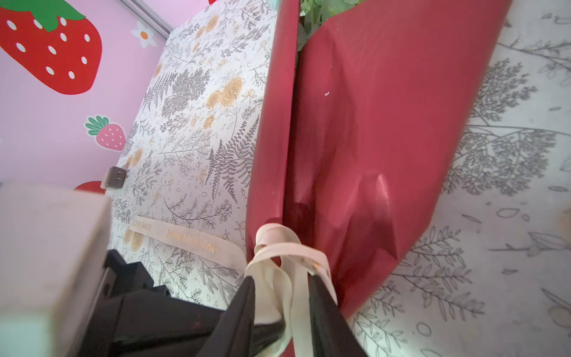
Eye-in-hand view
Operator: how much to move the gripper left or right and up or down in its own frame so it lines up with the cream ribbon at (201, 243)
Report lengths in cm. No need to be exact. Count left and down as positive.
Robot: 9, 9
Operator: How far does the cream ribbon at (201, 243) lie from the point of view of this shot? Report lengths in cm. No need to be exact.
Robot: 24
